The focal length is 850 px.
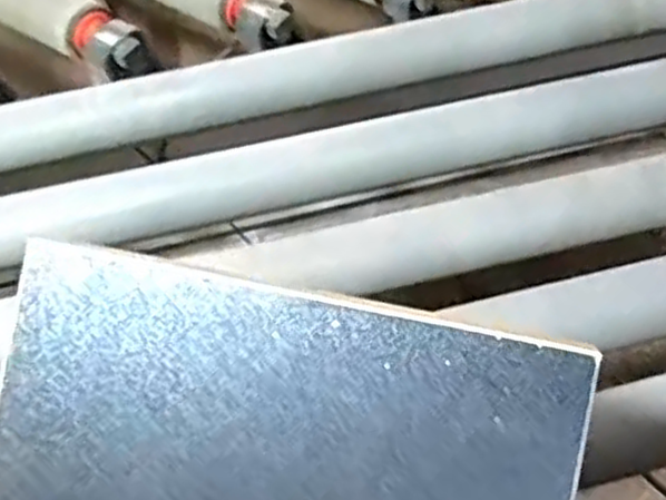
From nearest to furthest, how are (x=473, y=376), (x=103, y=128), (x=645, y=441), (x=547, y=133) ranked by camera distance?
(x=473, y=376), (x=645, y=441), (x=547, y=133), (x=103, y=128)

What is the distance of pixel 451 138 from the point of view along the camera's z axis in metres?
0.632

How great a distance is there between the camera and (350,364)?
10.68 inches

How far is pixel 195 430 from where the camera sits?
281 mm

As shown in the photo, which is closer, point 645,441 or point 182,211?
point 645,441

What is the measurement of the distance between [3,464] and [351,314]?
0.119 metres

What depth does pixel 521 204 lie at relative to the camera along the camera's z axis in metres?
0.604

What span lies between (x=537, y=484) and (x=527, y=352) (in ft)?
0.137

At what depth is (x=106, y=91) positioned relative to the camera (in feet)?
2.282

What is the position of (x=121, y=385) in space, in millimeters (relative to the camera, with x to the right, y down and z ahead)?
(-65, 42, 284)

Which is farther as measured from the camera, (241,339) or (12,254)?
(12,254)

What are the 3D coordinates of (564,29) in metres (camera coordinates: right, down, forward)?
(0.200, -0.192, 0.703)

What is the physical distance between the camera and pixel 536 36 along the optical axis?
27.83 inches

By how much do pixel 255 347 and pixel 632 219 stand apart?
0.418 m

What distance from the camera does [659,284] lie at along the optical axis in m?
0.554

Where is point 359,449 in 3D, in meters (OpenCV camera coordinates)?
(0.009, 0.062, 0.273)

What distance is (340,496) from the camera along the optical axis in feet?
0.900

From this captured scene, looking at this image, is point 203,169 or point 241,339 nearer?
point 241,339

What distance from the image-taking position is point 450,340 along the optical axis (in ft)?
0.864

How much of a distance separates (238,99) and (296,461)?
47.3 cm

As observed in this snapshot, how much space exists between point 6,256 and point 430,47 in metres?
0.368

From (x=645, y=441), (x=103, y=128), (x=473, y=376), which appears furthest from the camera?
(x=103, y=128)

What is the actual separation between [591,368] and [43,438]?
0.173 metres
